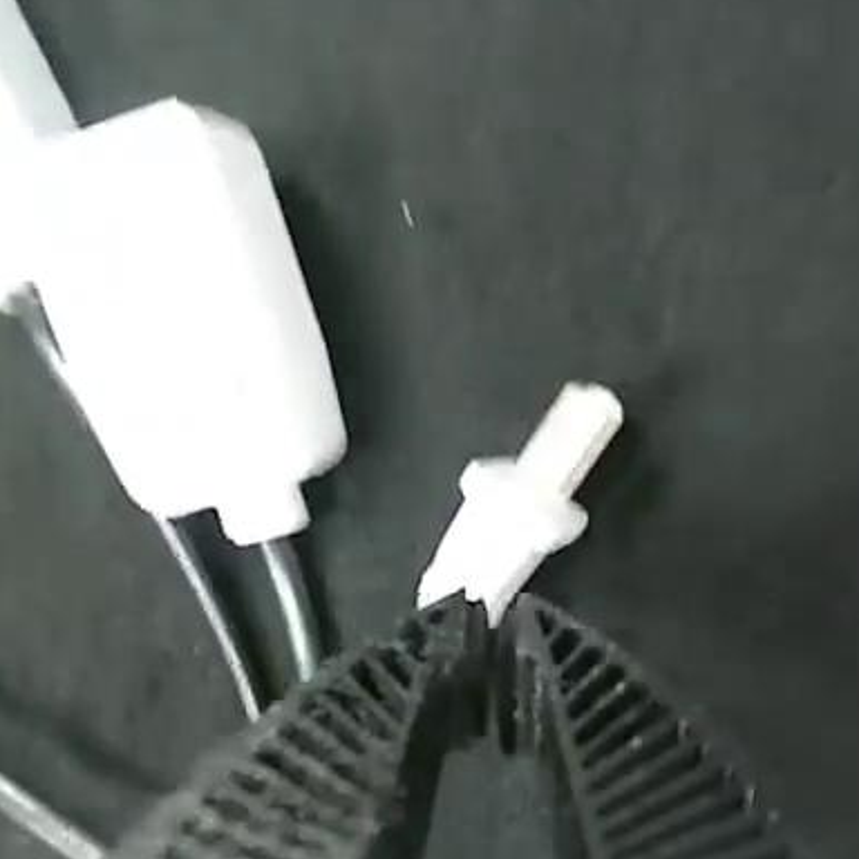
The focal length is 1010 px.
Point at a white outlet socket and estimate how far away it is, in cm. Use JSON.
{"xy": [191, 318], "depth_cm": 13.6}
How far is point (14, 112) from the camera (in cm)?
14.6
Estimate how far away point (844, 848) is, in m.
0.143
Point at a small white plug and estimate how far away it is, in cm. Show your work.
Position in the image: (522, 502)
Edge pixels: (459, 477), (584, 525)
Apparent span = sqrt((584 - 459)^2 + (525 - 477)^2) = 134 px
Physical span ≈ 1.9 cm
Depth = focal length * physical span / apparent span = 1010 * 1.9 / 134 = 14.3 cm
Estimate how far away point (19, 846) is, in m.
0.170
